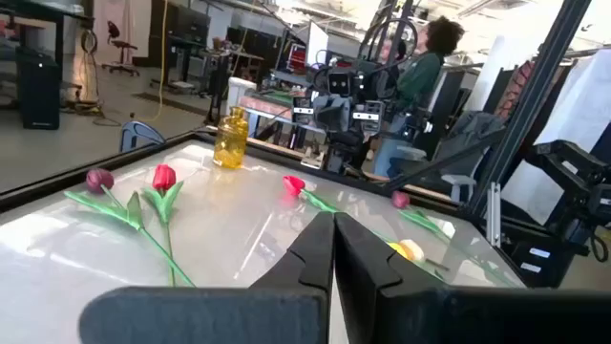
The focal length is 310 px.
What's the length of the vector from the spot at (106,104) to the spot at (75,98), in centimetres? 33.4 centimetres.
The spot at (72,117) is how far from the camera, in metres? 3.179 metres.
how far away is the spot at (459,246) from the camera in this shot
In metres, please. 0.600 metres.
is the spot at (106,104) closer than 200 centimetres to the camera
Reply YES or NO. NO.
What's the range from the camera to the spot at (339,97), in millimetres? 564 millimetres.
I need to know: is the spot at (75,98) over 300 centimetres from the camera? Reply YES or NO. YES.
